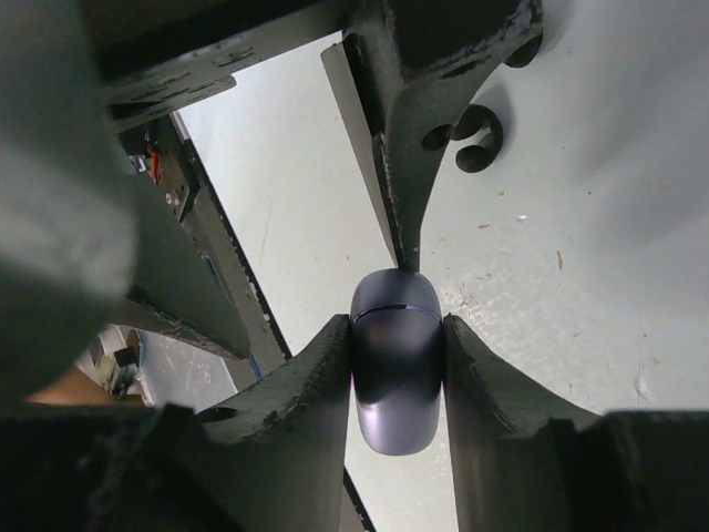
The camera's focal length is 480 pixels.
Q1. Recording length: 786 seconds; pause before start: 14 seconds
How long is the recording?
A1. The recording is 786 seconds long.

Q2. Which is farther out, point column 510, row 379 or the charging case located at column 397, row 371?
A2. The charging case located at column 397, row 371.

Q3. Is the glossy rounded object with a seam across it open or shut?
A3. It is shut.

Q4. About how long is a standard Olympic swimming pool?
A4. An Olympic swimming pool is 50 metres long.

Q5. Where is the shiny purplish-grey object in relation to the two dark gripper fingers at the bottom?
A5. Between the two fingers

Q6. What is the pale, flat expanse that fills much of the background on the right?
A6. It is a light grey surface with some scuffs and specks on it.

